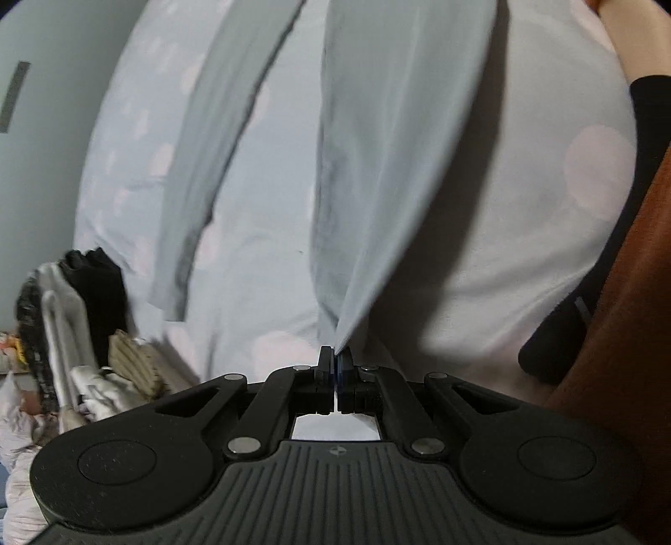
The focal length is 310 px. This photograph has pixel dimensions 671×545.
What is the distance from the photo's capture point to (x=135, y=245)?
0.42m

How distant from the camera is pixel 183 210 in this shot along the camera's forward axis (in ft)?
1.09

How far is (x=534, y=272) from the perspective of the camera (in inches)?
5.67

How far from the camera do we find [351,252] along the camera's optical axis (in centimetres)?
19.8

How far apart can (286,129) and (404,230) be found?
151 millimetres

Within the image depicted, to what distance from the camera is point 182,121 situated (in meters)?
0.34

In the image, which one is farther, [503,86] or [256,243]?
[256,243]

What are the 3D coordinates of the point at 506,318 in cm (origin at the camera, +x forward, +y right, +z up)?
(15.3, 9.3, -2.0)

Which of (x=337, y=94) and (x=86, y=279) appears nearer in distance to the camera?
(x=337, y=94)

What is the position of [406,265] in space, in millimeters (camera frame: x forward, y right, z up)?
(187, 42, 10)

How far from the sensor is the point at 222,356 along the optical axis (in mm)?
296

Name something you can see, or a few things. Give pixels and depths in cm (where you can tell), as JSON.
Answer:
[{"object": "garment", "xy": [390, 167]}, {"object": "stacked clothes", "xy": [83, 319], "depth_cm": 36.4}, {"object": "bedsheet", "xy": [524, 218], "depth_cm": 14.6}, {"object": "sleeve", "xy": [650, 108]}]

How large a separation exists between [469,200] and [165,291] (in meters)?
0.36

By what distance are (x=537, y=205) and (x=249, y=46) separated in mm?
336

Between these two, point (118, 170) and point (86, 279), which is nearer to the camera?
point (86, 279)

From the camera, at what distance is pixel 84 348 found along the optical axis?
0.37 meters

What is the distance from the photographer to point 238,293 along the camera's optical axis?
277 mm

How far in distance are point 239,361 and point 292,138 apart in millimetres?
205
